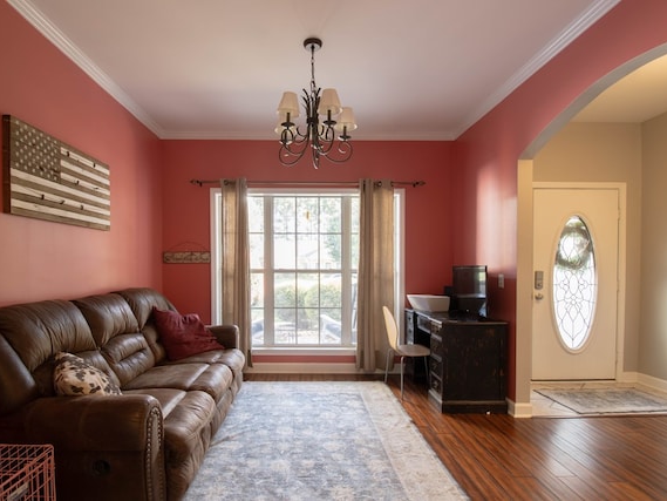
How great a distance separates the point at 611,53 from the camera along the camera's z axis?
2178mm

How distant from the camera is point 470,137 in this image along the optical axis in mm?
4065

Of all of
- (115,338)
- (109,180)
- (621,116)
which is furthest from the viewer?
(621,116)

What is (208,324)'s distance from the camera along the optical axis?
4328mm

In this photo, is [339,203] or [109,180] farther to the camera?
[339,203]

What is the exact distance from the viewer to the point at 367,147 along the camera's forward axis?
175 inches

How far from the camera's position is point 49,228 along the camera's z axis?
2.36m

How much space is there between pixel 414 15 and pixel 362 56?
539 millimetres

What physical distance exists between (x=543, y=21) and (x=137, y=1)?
2.52 meters

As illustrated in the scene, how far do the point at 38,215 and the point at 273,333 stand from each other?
285cm

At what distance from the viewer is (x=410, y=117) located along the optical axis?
157 inches

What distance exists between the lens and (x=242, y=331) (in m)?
4.20

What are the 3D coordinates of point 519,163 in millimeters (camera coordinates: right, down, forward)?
(1573, -733, 3113)

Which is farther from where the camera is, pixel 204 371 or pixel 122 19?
pixel 204 371

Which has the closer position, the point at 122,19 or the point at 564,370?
the point at 122,19

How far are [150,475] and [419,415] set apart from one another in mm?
2240

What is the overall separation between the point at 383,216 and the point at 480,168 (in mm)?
1149

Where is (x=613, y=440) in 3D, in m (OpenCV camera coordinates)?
(2.10, 1.42, 2.77)

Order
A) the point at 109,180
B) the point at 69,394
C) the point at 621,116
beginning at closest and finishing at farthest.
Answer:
the point at 69,394
the point at 109,180
the point at 621,116

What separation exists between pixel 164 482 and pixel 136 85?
10.1ft

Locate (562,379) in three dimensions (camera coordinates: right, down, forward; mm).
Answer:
(2502, 1414, 4047)

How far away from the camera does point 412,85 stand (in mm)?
3233

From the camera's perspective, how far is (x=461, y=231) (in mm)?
4303
